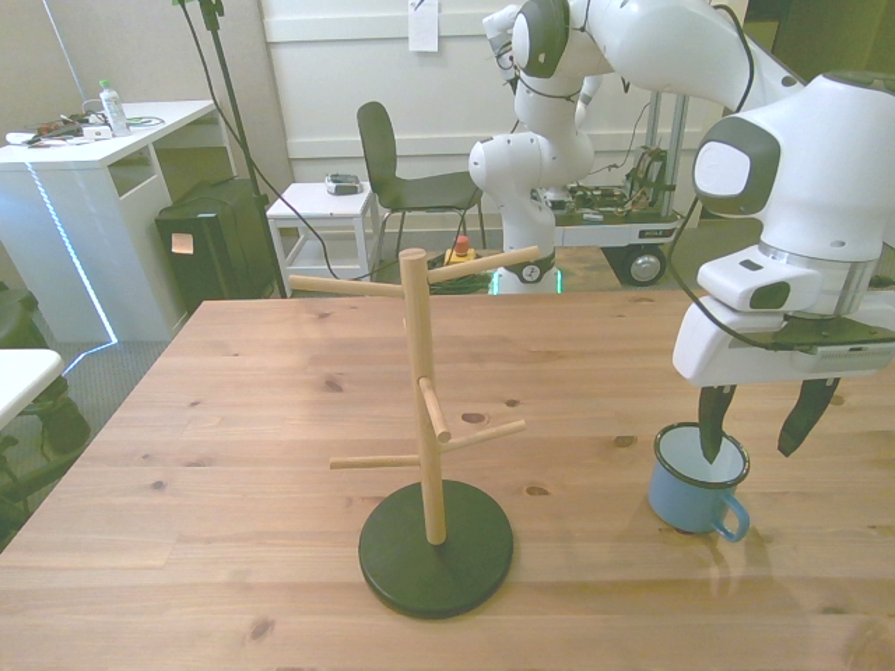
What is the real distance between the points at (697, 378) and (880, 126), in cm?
22.7
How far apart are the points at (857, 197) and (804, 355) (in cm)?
15.0
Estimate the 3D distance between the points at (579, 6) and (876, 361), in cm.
52.9
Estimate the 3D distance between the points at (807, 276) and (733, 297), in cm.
5.7
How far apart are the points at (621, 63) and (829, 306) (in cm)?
36.2
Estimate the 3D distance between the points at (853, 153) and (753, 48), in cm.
25.7
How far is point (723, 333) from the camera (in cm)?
46.6
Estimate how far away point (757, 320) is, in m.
0.46
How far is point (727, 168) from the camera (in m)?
0.48
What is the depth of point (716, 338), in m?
0.47
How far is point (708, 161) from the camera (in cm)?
50.6
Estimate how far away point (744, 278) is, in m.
0.45
